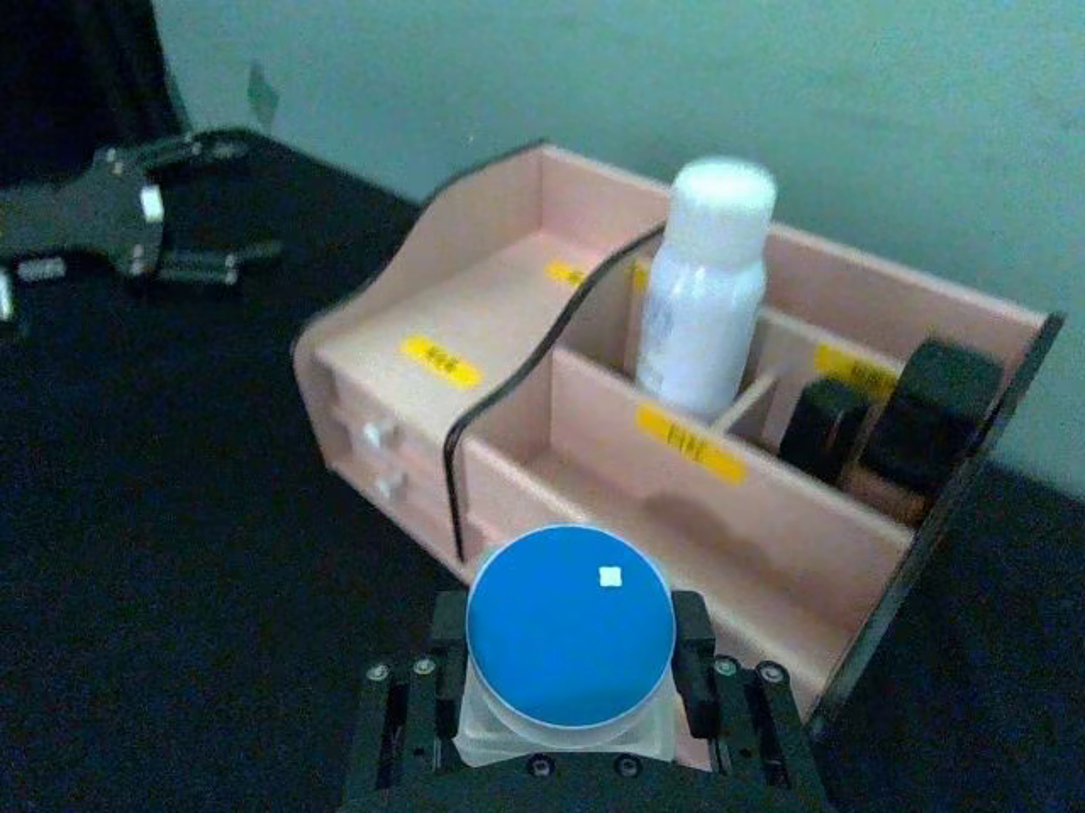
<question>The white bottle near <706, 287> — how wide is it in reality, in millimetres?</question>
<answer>41 mm</answer>
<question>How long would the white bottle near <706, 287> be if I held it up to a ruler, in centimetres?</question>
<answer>9.7 cm</answer>
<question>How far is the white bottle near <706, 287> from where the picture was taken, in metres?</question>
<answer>0.237 m</answer>
